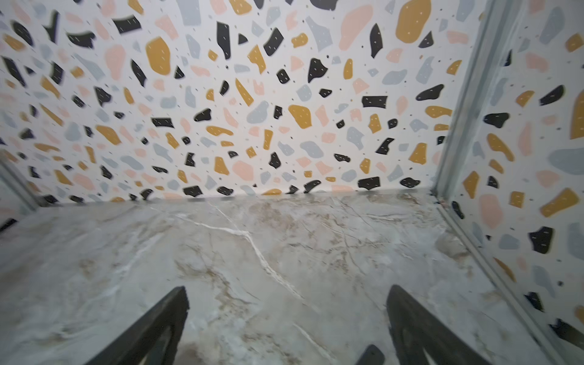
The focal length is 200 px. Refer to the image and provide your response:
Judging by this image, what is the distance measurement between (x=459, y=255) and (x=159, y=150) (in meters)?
0.691

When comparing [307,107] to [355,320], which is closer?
[355,320]

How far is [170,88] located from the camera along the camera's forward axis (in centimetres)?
46.0

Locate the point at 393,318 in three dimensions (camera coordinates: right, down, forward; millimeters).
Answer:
(45, 55, 88)

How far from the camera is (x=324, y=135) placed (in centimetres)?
48.2

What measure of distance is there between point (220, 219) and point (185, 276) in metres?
0.143

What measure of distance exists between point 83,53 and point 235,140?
0.354 meters

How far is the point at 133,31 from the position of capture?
40.9cm

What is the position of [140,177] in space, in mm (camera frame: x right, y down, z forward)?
(-426, -10, 593)

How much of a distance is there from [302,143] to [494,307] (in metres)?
0.413

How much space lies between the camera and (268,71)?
0.427 metres

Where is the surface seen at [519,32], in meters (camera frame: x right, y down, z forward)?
(0.364, -0.218, 0.320)

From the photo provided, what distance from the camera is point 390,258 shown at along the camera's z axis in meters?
0.357

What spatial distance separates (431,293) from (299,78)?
1.389 ft

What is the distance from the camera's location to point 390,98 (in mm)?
427

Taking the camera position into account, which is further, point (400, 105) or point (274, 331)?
point (400, 105)

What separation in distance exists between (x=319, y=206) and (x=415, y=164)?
0.251 metres

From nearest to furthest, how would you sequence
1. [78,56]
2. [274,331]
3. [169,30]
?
[274,331] < [169,30] < [78,56]

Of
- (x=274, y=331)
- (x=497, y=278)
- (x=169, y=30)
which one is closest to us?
(x=274, y=331)

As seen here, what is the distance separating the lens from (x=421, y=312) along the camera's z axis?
0.074m

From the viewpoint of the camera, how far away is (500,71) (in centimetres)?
35.4

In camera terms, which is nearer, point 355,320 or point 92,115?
point 355,320

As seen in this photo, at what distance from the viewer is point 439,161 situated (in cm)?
48.3
